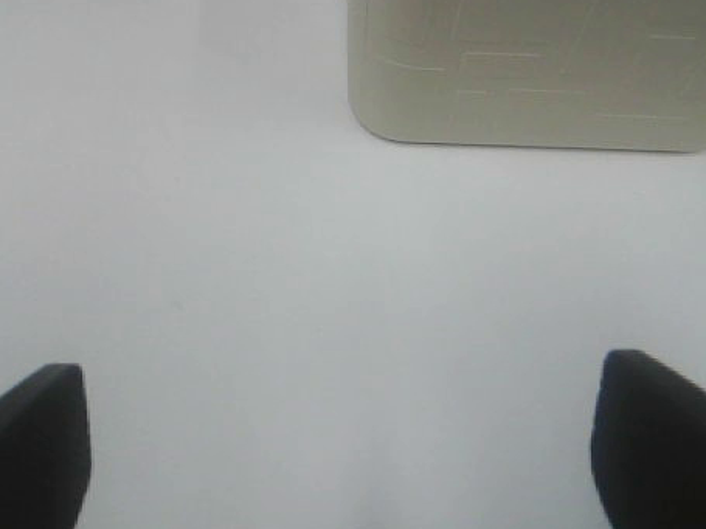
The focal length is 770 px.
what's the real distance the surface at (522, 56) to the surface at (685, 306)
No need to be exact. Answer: about 145 millimetres
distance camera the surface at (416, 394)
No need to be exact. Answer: about 353 millimetres
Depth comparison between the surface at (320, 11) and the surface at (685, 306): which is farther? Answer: the surface at (320, 11)
